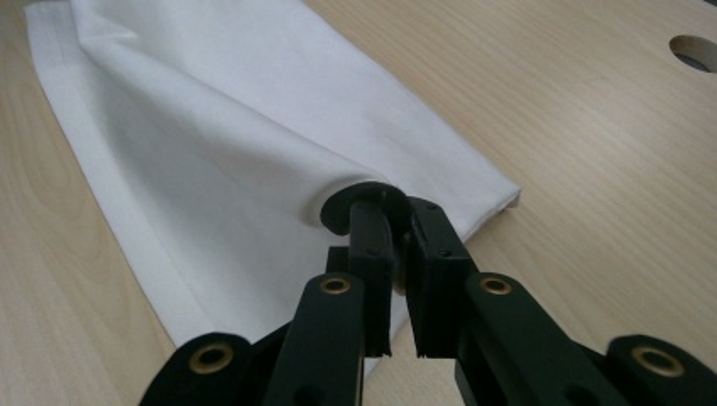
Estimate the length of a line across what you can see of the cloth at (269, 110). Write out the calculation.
Actual size ≈ 19.6 cm
Endpoints: (97, 195), (372, 61)
Size in pixels = √((372 − 97)² + (195 − 61)²) = 306 px
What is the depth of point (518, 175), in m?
0.228
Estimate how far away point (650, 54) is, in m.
0.300
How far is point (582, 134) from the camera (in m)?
0.250
